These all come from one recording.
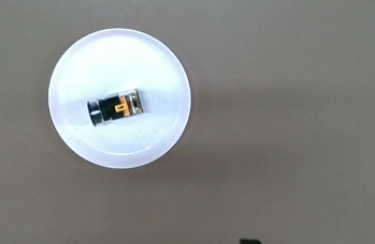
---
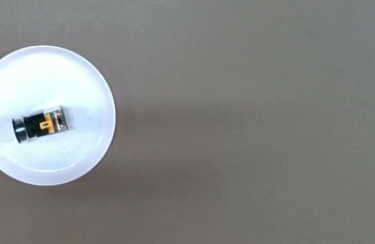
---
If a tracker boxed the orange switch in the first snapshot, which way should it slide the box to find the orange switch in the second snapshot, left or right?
Left.
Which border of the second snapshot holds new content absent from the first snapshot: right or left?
Right.
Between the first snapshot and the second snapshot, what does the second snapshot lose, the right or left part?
Left.
